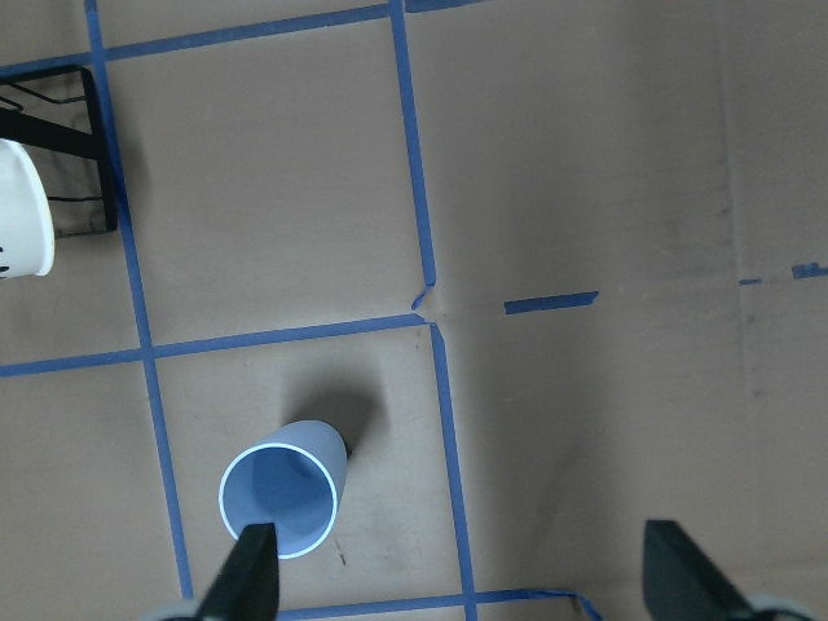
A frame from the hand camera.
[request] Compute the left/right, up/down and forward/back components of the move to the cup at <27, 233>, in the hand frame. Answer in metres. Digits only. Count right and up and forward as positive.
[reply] -0.26, 0.08, 0.23
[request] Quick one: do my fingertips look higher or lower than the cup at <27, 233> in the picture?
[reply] lower
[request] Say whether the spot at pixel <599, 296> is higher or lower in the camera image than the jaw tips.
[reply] higher
